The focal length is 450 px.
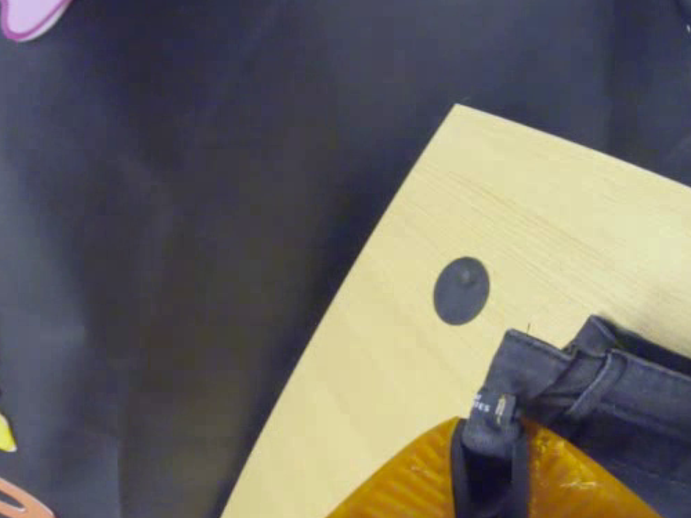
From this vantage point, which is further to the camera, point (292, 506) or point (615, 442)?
point (292, 506)

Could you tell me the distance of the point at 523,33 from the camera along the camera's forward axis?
14.27 inches

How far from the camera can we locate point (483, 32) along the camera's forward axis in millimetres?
360

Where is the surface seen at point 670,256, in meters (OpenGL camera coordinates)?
(0.175, 0.000, -0.196)

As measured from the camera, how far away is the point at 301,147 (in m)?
0.397

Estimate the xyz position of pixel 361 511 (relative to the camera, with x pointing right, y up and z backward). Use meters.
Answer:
(-0.001, -0.065, -0.088)

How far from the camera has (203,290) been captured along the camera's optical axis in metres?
0.439

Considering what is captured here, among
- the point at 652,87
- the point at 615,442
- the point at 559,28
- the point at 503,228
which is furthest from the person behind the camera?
the point at 652,87

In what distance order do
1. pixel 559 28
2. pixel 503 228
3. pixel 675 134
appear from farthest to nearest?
pixel 675 134 → pixel 559 28 → pixel 503 228

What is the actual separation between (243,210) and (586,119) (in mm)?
385

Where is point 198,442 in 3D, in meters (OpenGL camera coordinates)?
(-0.226, -0.284, -0.556)

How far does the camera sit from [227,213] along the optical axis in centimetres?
40.6

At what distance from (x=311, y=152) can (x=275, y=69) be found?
0.094 m

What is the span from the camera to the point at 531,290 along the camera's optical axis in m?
0.274

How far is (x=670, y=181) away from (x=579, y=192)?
0.065 m

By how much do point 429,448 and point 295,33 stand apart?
1.175 ft

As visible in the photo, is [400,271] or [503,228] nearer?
[503,228]

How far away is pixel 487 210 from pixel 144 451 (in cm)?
56.7

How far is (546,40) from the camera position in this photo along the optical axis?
1.206ft

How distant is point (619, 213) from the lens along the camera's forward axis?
0.231 meters

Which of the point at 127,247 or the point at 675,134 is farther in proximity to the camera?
the point at 675,134

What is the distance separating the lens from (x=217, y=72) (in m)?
0.334

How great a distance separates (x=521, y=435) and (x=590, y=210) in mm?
198
